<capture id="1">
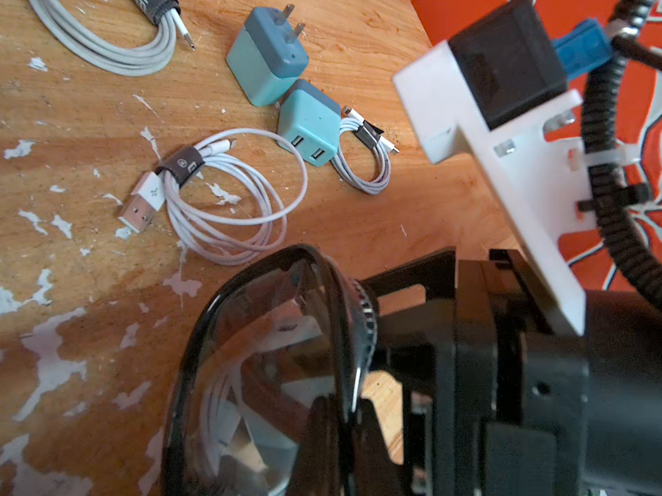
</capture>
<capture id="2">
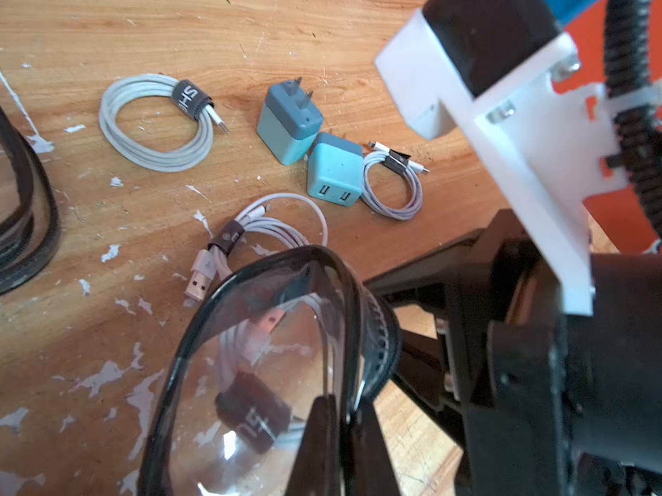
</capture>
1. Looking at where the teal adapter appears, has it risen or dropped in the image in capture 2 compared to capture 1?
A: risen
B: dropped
B
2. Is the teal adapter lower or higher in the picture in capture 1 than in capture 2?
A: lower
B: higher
B
